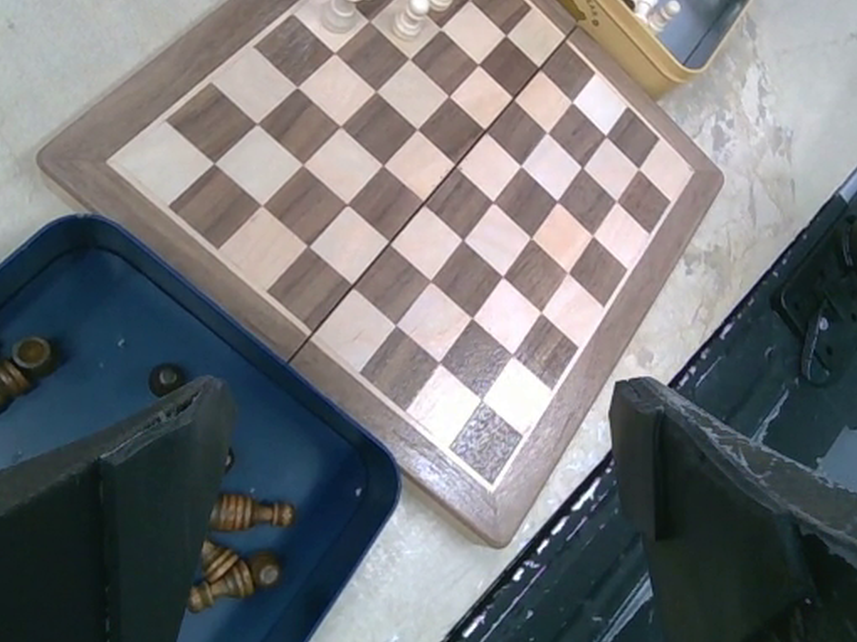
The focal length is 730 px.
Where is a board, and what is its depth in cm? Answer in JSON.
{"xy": [429, 197], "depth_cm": 38.8}
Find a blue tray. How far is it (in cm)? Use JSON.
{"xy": [83, 289], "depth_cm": 32.6}
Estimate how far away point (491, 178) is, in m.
0.407
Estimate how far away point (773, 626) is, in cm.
7.8
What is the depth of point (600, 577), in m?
0.402
